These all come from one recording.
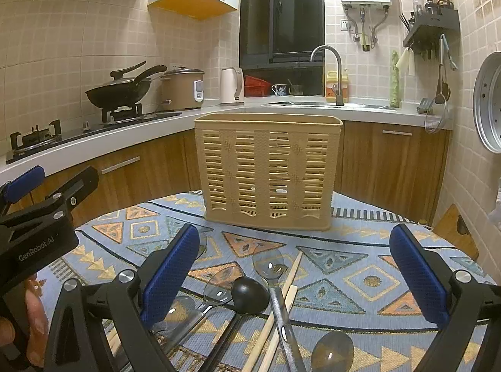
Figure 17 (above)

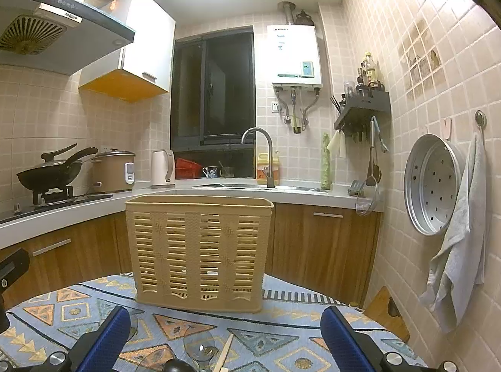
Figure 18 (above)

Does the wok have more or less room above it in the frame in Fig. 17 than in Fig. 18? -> less
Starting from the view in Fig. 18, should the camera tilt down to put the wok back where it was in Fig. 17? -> yes
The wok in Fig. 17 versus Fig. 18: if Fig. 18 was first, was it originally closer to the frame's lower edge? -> yes
